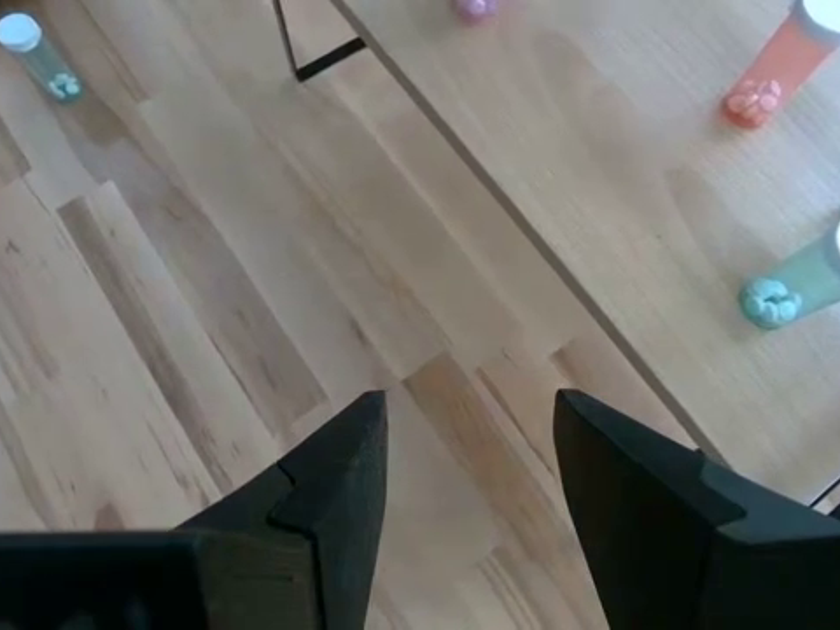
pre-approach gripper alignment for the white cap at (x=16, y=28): left by 288mm / up by 103mm
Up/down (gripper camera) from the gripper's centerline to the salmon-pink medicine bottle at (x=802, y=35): up
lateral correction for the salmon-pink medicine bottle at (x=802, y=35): right
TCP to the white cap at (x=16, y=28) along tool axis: 325mm
